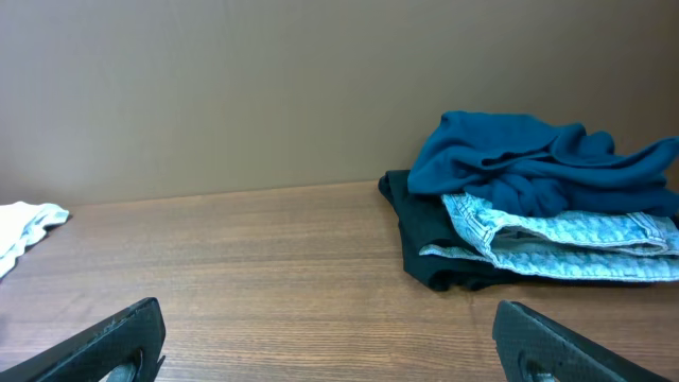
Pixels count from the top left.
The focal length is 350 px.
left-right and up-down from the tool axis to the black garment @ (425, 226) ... Right by 10.3 cm / down by 13.5 cm.
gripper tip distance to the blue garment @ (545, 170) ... 32.0 cm.
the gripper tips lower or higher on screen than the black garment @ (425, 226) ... Lower.
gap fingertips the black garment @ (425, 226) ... 32.6 cm.
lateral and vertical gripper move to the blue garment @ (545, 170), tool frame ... Right by 20.3 cm / down by 5.0 cm.
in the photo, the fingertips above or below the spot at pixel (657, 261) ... Below.
